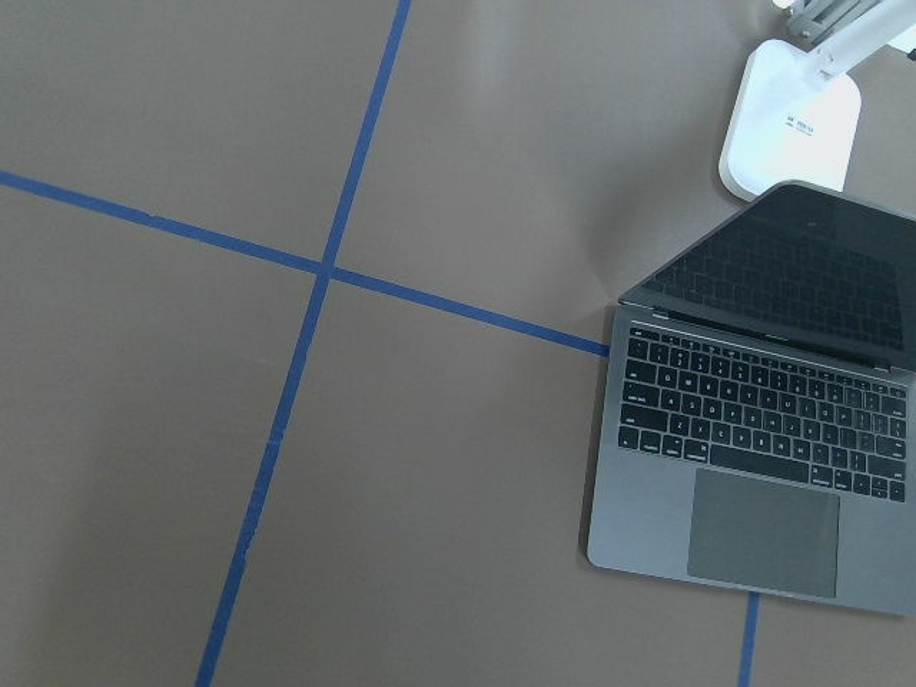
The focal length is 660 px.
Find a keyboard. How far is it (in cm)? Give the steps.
Location: (702, 401)
Edges: (756, 473), (779, 357)
Apparent span = √((779 − 756)² + (473 − 357)²) = 118 px
Real span ≈ 10.6 cm
Distance = focal length × real span / apparent span = 660 × 10.6 / 118 = 59.3 cm
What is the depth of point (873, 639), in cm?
55.8
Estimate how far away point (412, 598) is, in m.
0.49
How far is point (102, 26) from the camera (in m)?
0.52
